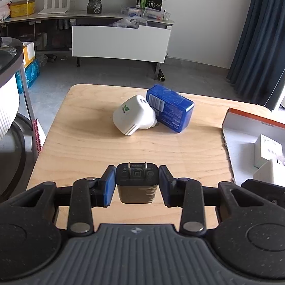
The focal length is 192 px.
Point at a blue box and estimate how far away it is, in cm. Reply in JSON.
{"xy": [170, 109], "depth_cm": 33.1}
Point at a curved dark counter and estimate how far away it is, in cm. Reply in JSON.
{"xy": [0, 72], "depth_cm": 34.6}
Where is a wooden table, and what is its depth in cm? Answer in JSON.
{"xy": [87, 146], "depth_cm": 29.3}
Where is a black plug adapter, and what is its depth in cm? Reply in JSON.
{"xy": [137, 182], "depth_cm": 13.1}
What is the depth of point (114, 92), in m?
0.43
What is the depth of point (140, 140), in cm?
32.0
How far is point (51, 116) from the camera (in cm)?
91.7
